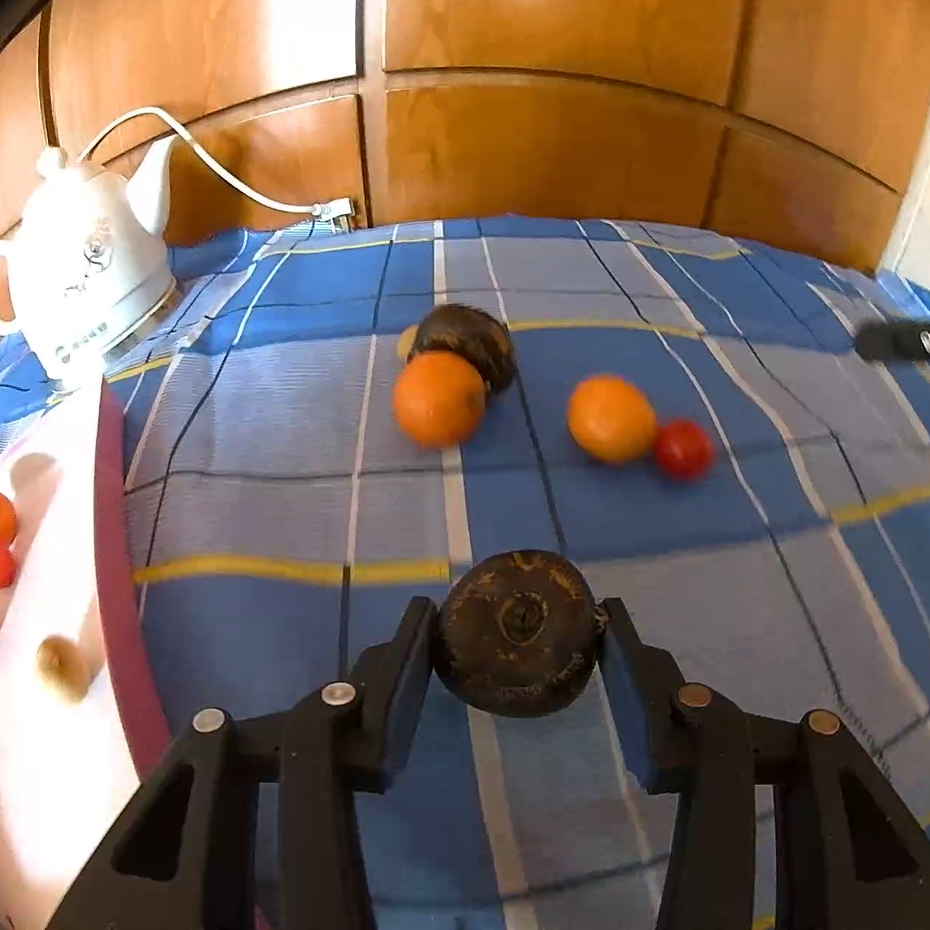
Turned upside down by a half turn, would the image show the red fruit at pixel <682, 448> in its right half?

no

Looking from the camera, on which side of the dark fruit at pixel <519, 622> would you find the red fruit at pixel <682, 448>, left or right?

right

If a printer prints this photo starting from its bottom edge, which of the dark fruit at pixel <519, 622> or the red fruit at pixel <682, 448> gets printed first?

the dark fruit

